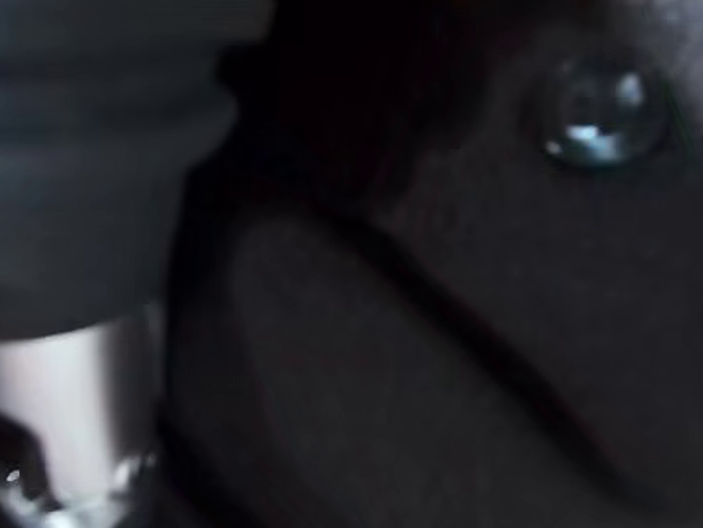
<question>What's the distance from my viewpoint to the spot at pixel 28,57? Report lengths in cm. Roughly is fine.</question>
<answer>6 centimetres from the camera.</answer>
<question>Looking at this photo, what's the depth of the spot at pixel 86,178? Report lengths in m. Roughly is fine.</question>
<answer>0.07 metres from the camera.</answer>
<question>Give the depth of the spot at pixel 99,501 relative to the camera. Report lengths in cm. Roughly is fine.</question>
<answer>Estimated at 9 centimetres.</answer>
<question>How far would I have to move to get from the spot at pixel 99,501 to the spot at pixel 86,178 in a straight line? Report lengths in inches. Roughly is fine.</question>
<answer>They're about 2 inches apart.</answer>
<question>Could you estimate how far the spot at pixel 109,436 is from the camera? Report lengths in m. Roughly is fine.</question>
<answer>It's about 0.09 metres away.</answer>
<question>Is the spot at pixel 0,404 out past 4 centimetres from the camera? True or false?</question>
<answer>True.</answer>
